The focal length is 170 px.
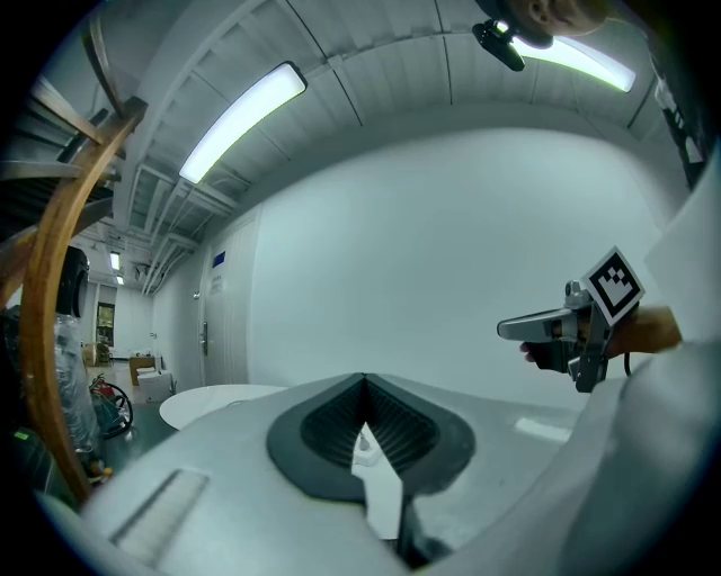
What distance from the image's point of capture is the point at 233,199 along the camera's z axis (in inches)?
55.97

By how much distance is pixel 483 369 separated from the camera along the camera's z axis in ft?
1.766

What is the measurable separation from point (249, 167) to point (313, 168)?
2.390ft

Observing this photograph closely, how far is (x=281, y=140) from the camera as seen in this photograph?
1.009m

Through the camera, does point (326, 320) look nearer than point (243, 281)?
Yes

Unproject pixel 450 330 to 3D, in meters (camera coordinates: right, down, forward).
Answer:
(0.336, 0.159, 0.611)

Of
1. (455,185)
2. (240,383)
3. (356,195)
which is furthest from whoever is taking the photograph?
(240,383)

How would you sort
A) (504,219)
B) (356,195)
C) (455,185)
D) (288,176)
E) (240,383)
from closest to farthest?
(504,219)
(455,185)
(356,195)
(240,383)
(288,176)

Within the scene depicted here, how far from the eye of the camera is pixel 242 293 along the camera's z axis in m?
1.089

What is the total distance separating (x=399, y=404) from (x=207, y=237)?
97.65 inches

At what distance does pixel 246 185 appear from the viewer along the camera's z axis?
1345 mm

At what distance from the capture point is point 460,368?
57.1cm

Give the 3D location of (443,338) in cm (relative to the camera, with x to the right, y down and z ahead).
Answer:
(31.1, 19.0, 61.5)

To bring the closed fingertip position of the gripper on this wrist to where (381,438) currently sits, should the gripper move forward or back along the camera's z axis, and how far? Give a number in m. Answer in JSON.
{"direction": "back", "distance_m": 0.027}

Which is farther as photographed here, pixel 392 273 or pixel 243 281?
pixel 243 281

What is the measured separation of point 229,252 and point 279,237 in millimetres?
689

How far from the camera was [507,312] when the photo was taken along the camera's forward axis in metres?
0.541

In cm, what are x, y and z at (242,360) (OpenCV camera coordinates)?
(-84.2, 49.8, 99.4)

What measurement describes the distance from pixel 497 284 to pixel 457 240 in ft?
0.789

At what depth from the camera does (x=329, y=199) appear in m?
0.923

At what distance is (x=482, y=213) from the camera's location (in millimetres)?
622

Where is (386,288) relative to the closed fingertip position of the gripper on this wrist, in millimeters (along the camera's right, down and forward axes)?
(93, -57, 617)

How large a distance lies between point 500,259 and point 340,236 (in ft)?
2.437

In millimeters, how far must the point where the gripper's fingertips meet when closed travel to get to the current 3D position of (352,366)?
681

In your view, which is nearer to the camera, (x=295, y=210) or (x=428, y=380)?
(x=428, y=380)

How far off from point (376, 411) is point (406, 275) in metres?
0.654

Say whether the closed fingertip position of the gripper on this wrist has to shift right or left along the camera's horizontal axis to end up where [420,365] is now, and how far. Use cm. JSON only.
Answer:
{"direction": "right", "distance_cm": 22.0}
